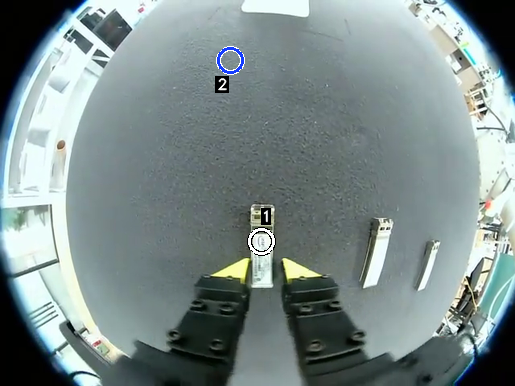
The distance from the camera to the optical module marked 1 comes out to 10.0 cm.
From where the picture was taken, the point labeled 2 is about 10.7 cm away.
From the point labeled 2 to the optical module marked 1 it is 14.5 cm.
